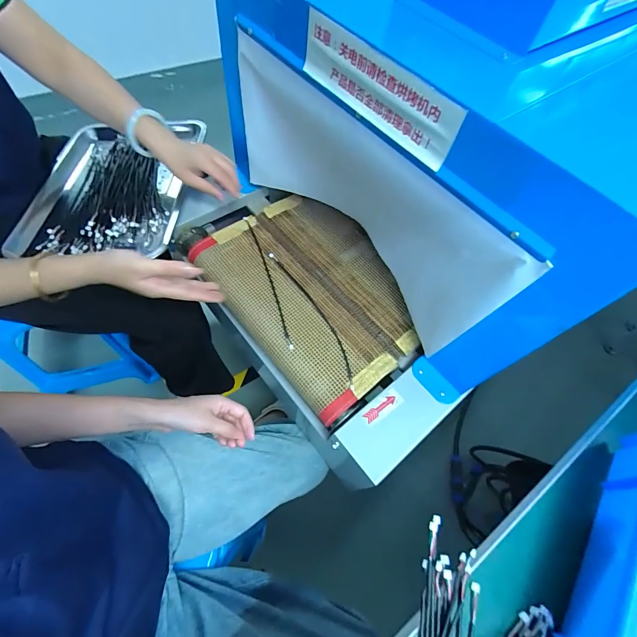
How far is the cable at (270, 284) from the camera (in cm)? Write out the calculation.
Endpoints: (248, 219), (292, 349)
Physical size ~ 24.1 cm
Size in the image = sqrt((292 - 248)**2 + (349 - 219)**2) = 137 px
Focal length ~ 340 px
Distance = focal length * physical size / size in the image = 340 * 24.1 / 137 = 59.8 cm
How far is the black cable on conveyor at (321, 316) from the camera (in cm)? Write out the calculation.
Endpoints: (269, 252), (352, 384)
Physical size ~ 25.9 cm
Size in the image = sqrt((352 - 269)**2 + (384 - 252)**2) = 156 px
Distance = focal length * physical size / size in the image = 340 * 25.9 / 156 = 56.4 cm
